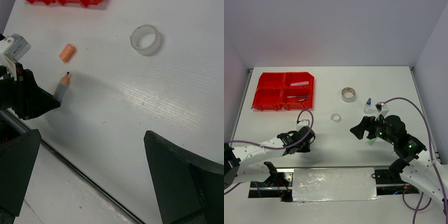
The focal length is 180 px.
### How far forward must the end effector still travel before its fingertips draw level with the metal rail at (90, 180)?
A. 74 millimetres
B. 25 millimetres
C. 43 millimetres
D. 128 millimetres
C

### The metal rail at (90, 180), relative to the gripper: left side or right side?
A. left
B. right
A

